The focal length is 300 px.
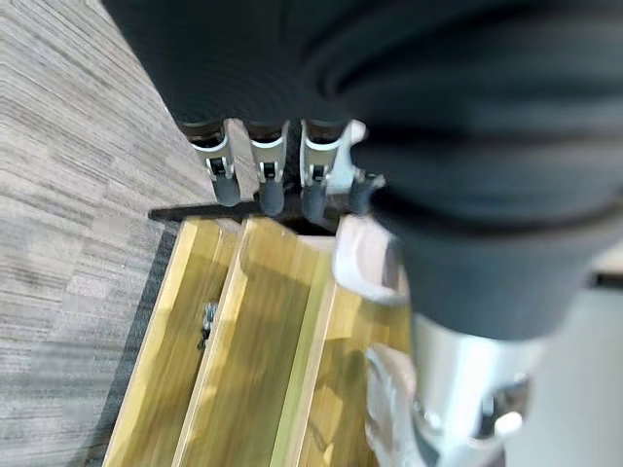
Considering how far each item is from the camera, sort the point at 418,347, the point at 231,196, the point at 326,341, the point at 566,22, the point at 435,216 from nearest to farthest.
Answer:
the point at 566,22 < the point at 435,216 < the point at 418,347 < the point at 231,196 < the point at 326,341

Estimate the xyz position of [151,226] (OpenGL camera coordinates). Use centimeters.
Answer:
(-32.4, 5.0, -57.9)

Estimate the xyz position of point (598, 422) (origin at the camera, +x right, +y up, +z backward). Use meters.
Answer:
(0.295, -0.182, -0.322)

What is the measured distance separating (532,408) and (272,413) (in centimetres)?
36.3

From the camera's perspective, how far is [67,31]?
0.459 meters

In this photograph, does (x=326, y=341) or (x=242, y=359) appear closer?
(x=326, y=341)

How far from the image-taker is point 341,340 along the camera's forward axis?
36.2 cm

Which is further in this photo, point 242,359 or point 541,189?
point 242,359

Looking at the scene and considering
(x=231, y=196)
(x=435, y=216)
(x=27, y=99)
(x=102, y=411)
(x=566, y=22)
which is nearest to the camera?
(x=566, y=22)

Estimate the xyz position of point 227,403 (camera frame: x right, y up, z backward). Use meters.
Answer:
(-0.133, -0.213, -0.429)

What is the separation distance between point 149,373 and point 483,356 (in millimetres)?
564

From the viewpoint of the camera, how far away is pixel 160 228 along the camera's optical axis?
0.592 meters

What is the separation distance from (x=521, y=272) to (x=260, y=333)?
1.459ft

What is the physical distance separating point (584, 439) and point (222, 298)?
0.453 meters

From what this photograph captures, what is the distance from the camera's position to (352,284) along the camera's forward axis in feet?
1.132

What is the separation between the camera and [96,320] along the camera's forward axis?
519 millimetres

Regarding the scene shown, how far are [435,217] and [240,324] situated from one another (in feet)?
1.371

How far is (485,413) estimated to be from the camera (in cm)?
9.8

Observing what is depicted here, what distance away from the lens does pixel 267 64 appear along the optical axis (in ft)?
0.211

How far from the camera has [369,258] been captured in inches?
14.53

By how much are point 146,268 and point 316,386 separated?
430mm

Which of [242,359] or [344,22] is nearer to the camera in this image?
[344,22]

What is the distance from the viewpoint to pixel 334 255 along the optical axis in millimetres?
316
